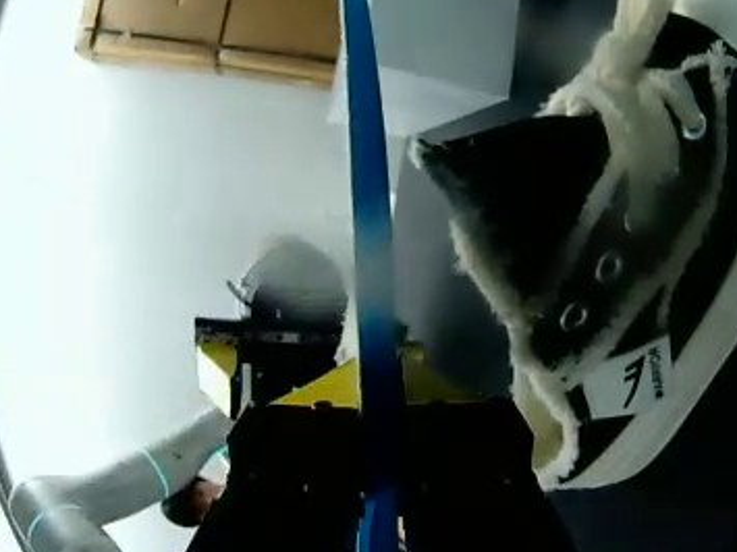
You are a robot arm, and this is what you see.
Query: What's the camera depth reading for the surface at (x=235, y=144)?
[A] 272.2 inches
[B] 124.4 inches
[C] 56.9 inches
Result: [C]
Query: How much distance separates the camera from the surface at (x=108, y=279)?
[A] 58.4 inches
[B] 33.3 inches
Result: [A]
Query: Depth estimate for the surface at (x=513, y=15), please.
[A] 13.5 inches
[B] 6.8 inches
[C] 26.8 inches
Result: [A]
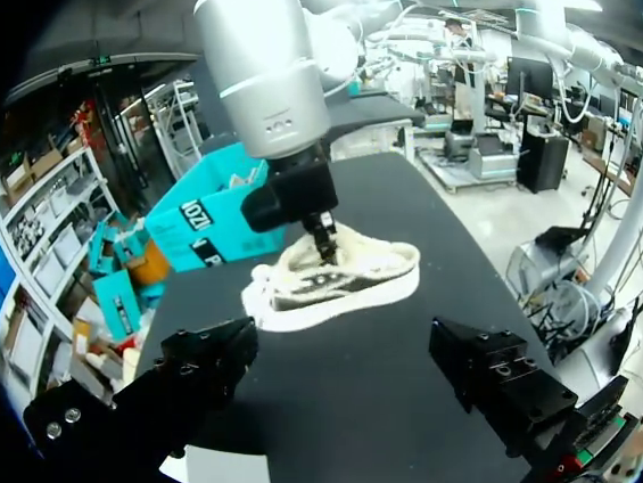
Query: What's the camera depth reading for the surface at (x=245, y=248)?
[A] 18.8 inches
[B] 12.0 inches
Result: [A]
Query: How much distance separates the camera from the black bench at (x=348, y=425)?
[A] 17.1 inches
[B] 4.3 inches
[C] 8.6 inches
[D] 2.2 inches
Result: [C]
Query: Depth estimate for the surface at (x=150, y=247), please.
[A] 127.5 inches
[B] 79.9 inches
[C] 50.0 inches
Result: [C]
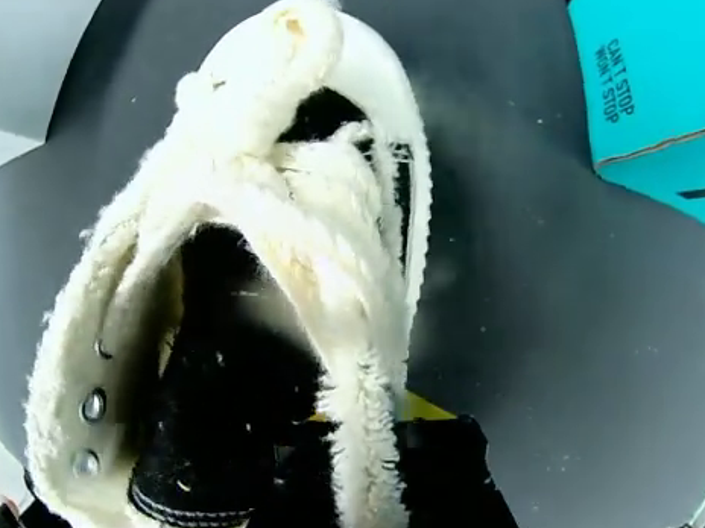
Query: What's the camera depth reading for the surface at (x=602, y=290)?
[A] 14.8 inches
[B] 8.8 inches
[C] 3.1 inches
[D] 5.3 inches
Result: [D]
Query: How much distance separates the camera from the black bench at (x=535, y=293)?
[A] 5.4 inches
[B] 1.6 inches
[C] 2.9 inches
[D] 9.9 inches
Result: [A]
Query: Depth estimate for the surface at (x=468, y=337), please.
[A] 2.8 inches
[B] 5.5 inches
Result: [B]
